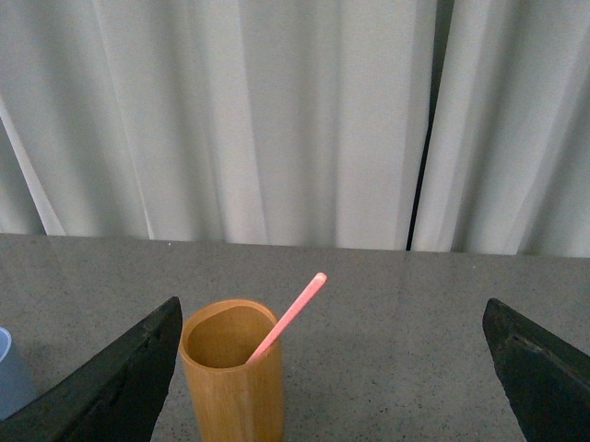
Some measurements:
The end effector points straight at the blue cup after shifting 265 millimetres to the left and 226 millimetres down.
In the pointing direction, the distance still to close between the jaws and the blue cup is 138 millimetres.
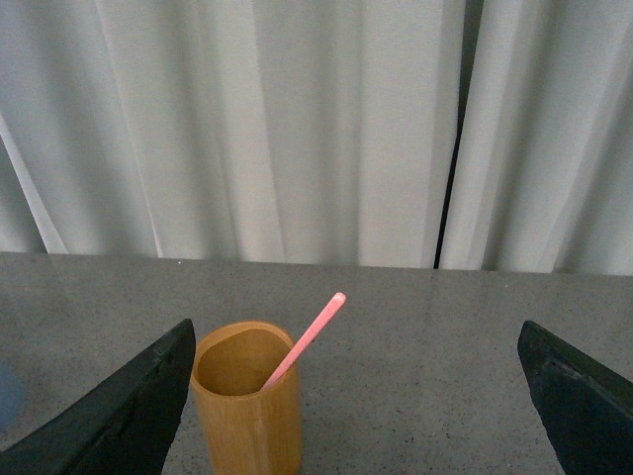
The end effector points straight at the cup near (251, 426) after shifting 54 millimetres to the left and 179 millimetres down.
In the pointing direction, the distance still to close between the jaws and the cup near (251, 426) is 97 millimetres.
